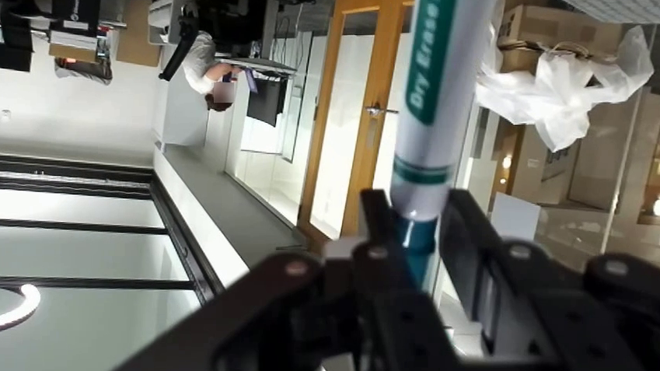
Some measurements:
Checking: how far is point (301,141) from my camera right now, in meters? Roughly 6.09 m.
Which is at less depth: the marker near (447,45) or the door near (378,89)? The marker.
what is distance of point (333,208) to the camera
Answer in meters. Roughly 5.06 m.
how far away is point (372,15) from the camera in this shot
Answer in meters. Roughly 4.24 m.
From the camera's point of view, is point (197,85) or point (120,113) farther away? Point (120,113).
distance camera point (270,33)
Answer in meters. Roughly 5.41 m.
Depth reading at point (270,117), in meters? Roughly 5.99 m.
